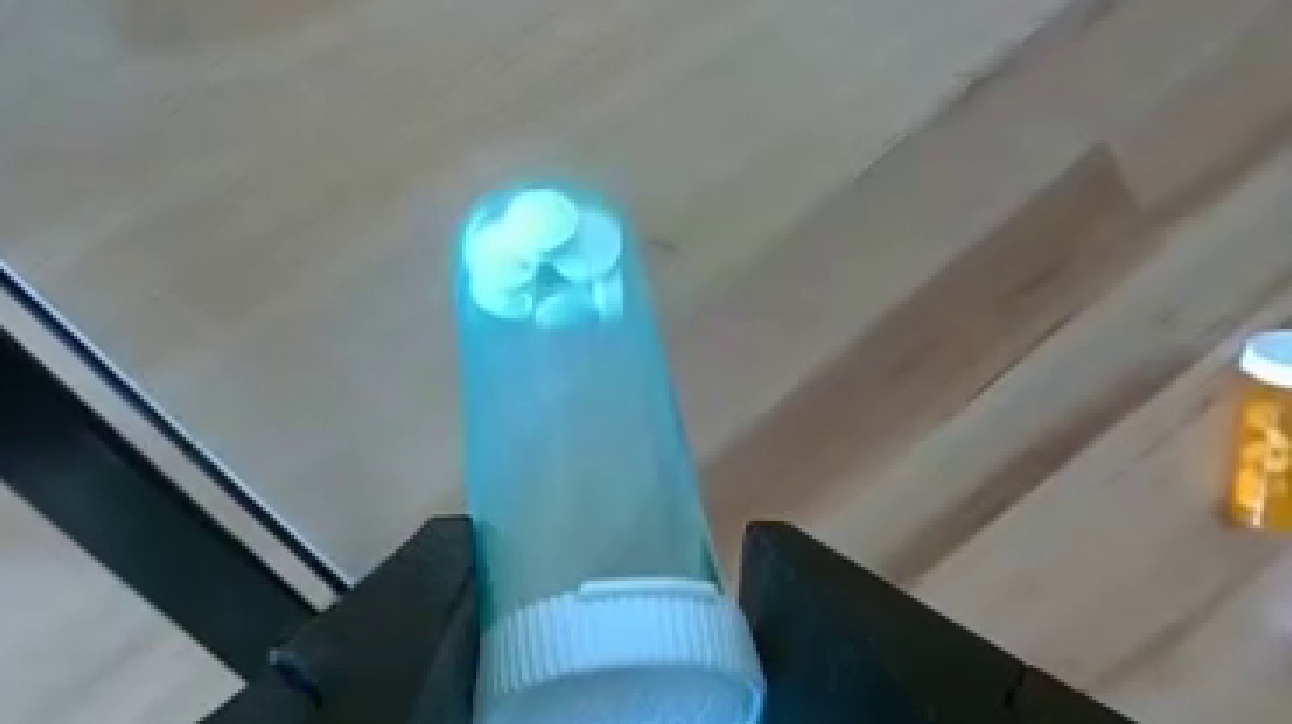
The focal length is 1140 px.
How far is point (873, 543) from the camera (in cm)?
35.9
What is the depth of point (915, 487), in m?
0.354
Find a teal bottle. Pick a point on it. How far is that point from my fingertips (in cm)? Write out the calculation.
Where the fingertips would meet: at (630, 578), depth ≈ 11.0 cm
Teal bottle: at (572, 473), depth ≈ 10.5 cm
Ahead = object depth - fingertip depth = 10.5 - 11.0 = -0.5 cm
Right of the fingertips ≈ -0.6 cm
Down from the fingertips ≈ -1.0 cm
Distance = √(ahead² + right² + down²) = √((-0.5)² + (-0.6)² + (-1.0)²) = 1.3 cm
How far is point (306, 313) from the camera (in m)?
0.139
